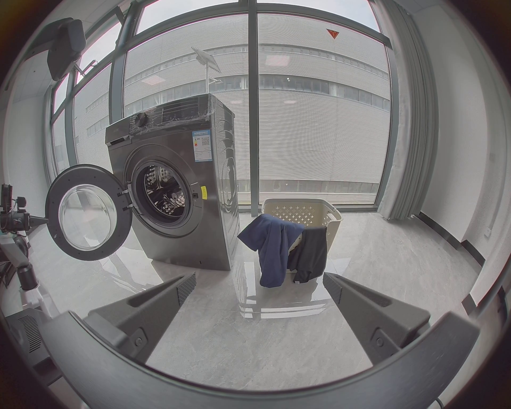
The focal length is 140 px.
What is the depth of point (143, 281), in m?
0.606
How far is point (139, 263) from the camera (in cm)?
71.7
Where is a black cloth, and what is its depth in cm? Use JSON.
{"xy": [307, 257], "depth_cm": 58.2}
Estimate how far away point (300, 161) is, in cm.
122.1
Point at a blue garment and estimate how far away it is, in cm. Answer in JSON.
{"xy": [268, 234], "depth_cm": 54.9}
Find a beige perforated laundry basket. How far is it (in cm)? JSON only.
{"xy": [309, 212], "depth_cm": 80.5}
